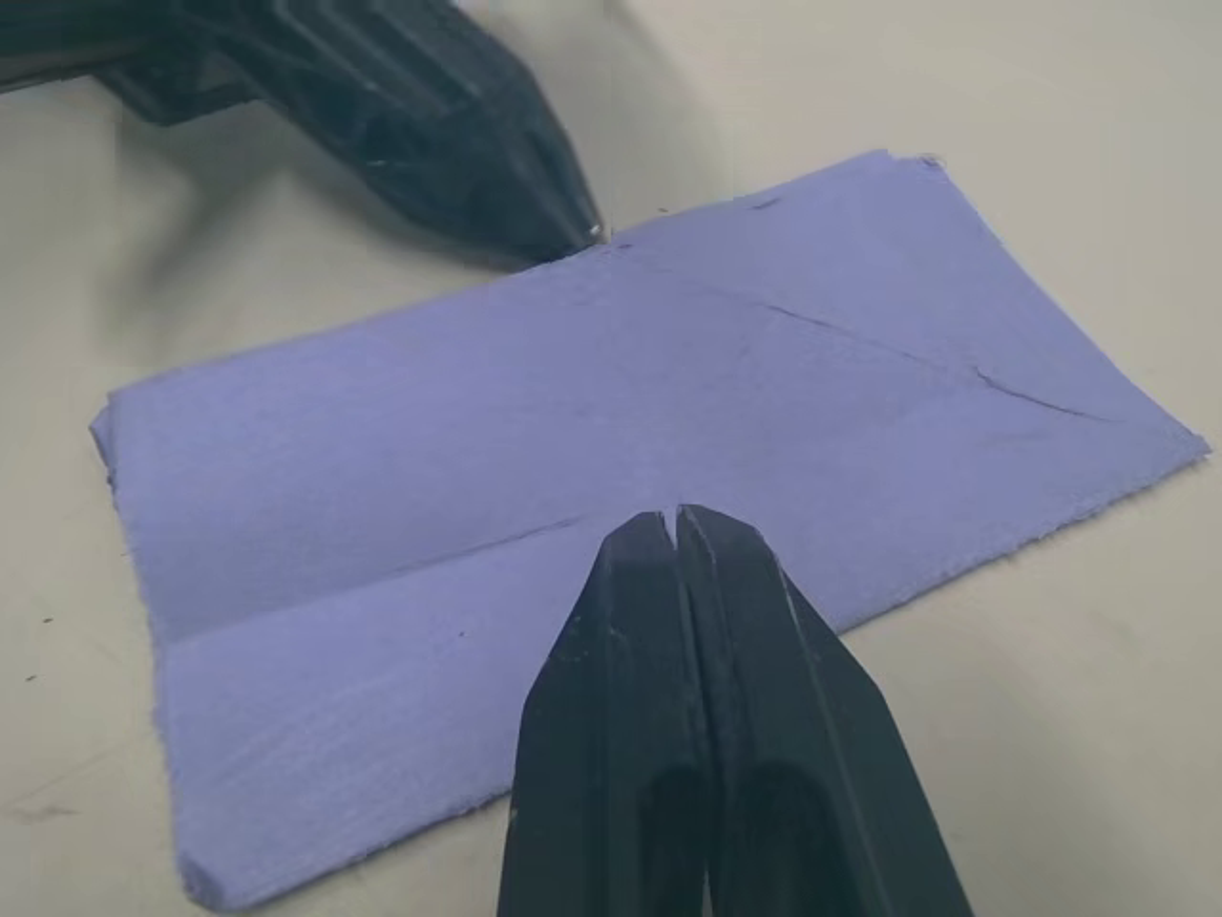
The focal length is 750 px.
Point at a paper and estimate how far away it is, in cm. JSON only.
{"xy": [367, 511], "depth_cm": 10.7}
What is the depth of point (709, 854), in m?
0.061
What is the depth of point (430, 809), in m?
0.087
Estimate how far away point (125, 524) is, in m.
0.109
